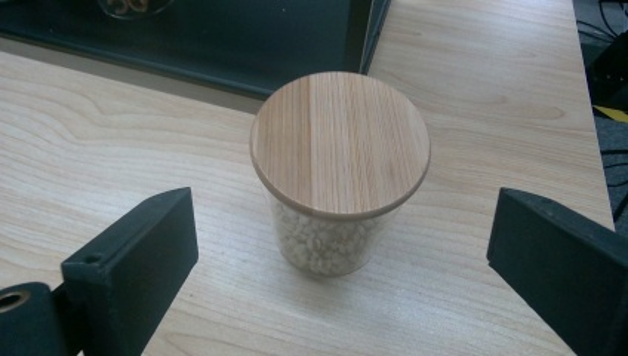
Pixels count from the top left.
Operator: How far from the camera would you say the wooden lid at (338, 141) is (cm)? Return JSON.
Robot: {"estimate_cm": 11.9}
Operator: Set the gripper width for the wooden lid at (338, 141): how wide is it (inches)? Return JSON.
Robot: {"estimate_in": 2.6}
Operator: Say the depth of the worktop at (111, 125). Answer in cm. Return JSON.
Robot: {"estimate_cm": 23.1}
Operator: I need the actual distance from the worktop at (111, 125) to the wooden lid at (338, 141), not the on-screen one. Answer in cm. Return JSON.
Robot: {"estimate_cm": 19.3}
